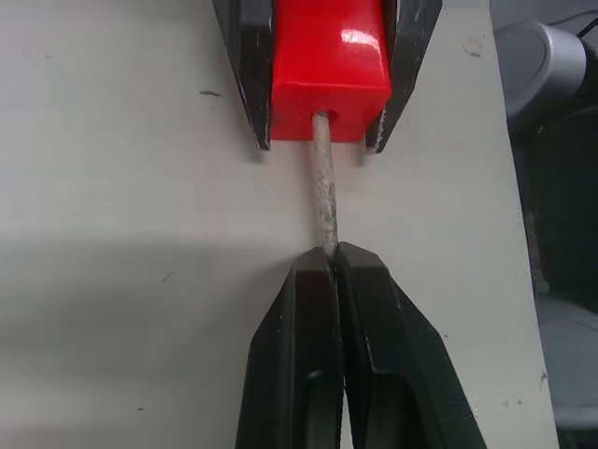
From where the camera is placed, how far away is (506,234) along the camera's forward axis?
0.117 meters

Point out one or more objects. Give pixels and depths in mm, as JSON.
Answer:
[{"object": "red block", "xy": [329, 70], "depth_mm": 88}]

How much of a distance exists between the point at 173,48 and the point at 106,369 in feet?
0.312

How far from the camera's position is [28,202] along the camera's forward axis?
0.319ft

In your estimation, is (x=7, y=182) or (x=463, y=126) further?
(x=463, y=126)

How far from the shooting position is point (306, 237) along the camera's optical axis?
4.13 inches

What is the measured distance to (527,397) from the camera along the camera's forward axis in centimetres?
10.5

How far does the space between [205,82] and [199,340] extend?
0.251 ft

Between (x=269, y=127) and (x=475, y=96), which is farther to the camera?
(x=475, y=96)

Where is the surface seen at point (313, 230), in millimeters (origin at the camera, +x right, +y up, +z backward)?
(4, -2, -106)

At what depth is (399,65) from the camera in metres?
0.090

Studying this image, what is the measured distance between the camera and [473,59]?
134 millimetres

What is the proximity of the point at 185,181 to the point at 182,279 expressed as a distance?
0.028 m

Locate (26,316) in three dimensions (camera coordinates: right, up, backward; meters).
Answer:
(-0.068, -0.023, -0.091)

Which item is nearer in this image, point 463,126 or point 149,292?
point 149,292

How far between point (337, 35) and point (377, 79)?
14 millimetres

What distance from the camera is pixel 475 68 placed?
0.436 feet

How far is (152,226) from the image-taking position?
100 mm
